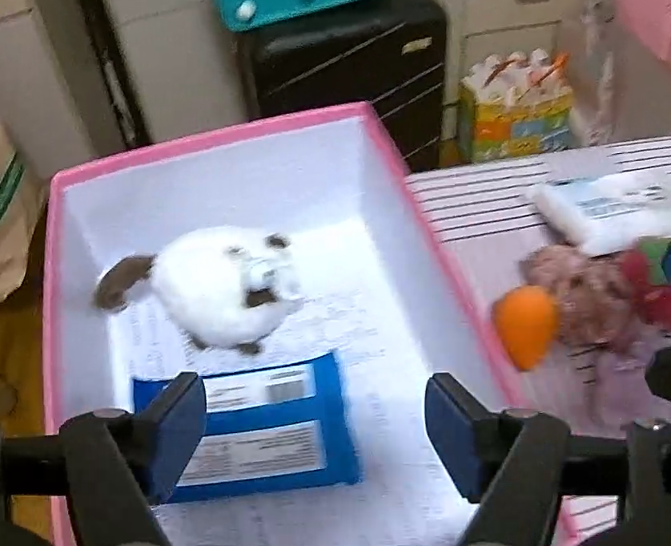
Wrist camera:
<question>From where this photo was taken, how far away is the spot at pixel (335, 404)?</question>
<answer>about 13.6 inches</answer>
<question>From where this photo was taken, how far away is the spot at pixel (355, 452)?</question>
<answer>about 13.2 inches</answer>
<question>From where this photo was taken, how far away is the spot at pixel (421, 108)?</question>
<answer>about 41.8 inches</answer>
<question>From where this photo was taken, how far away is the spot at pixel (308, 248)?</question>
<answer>about 17.3 inches</answer>
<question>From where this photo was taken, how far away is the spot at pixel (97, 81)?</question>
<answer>about 50.4 inches</answer>
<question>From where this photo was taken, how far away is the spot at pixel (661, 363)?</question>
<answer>about 5.7 inches</answer>
